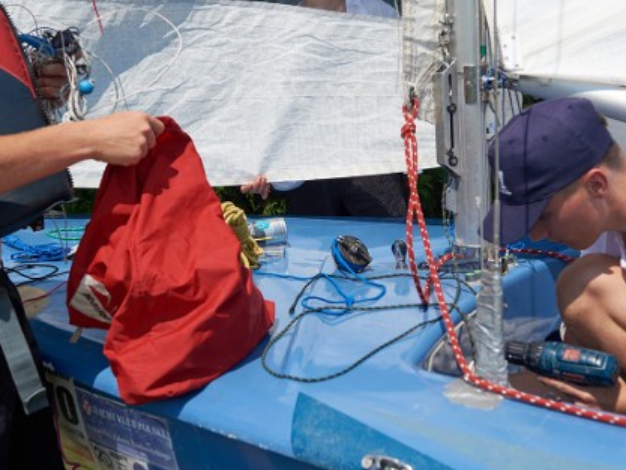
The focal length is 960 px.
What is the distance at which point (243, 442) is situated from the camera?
1621mm

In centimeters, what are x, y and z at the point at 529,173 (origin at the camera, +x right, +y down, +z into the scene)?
(40, -11, 174)

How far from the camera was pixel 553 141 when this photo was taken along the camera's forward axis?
1729 mm

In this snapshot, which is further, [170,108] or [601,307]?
[170,108]

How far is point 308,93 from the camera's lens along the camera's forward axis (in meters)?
2.84

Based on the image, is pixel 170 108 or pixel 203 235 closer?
pixel 203 235

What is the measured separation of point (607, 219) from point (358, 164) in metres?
1.25

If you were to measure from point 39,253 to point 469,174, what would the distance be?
1.41 m

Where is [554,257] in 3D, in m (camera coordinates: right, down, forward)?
(0.61, 0.06, 2.39)

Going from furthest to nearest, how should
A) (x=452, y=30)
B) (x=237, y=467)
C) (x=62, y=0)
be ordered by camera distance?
(x=62, y=0), (x=452, y=30), (x=237, y=467)

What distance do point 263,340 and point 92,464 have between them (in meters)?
0.49

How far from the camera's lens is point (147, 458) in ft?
6.07

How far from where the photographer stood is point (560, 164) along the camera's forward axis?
5.65 ft

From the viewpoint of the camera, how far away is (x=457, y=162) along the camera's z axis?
2.09 m

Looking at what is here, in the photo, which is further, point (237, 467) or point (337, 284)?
point (337, 284)

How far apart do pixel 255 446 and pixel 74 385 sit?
521mm

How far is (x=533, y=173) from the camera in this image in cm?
174

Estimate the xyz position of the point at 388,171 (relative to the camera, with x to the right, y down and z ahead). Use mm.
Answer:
(235, -198, 2982)

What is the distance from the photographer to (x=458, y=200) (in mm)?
2138

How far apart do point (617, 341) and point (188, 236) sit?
0.86 m

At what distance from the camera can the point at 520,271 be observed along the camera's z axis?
2.24 m

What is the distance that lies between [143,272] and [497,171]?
2.09 ft

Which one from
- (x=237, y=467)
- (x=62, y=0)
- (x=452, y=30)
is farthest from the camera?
(x=62, y=0)
